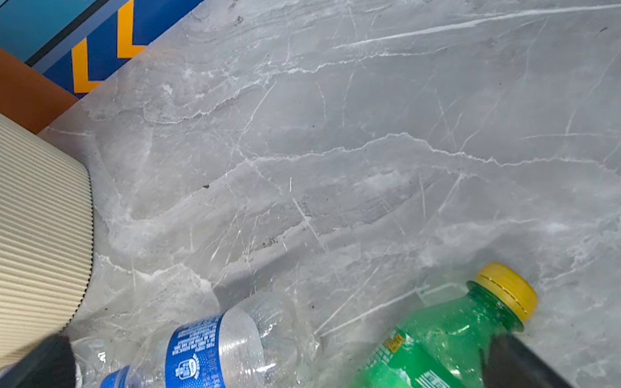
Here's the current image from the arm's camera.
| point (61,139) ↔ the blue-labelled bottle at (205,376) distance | 41.5 cm |
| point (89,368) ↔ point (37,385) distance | 32.5 cm |
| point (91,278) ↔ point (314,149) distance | 25.5 cm |
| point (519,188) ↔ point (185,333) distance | 23.1 cm |
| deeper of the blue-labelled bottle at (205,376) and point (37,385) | The blue-labelled bottle at (205,376) |
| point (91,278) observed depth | 41.8 cm |
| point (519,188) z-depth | 27.7 cm |
